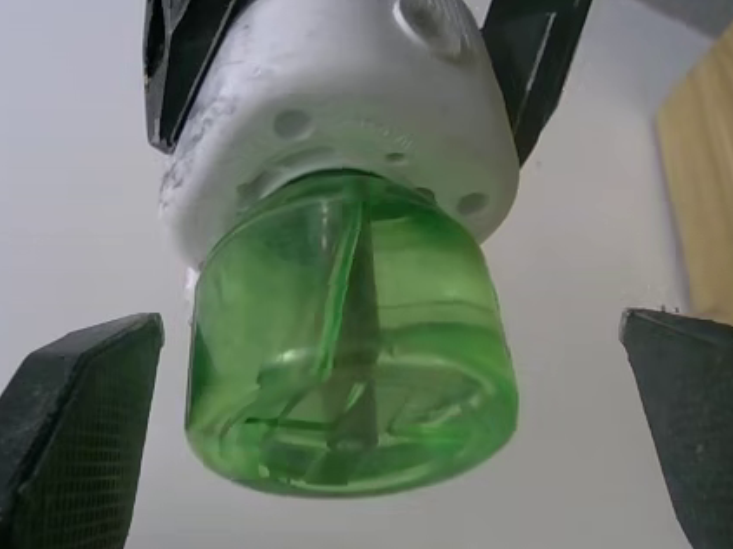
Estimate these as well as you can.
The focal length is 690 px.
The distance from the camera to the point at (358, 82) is 3.6in.
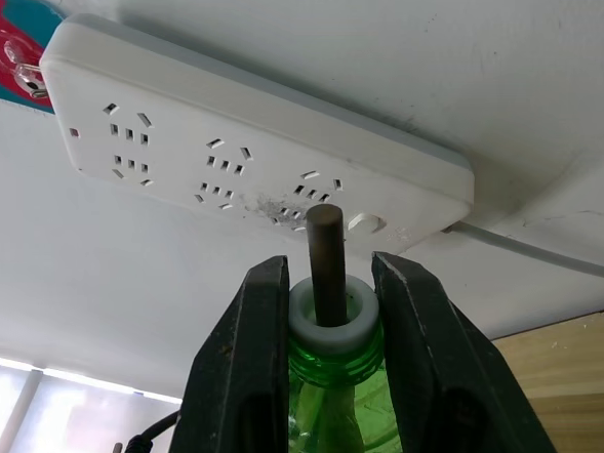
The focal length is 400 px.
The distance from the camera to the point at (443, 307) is 2.8in.
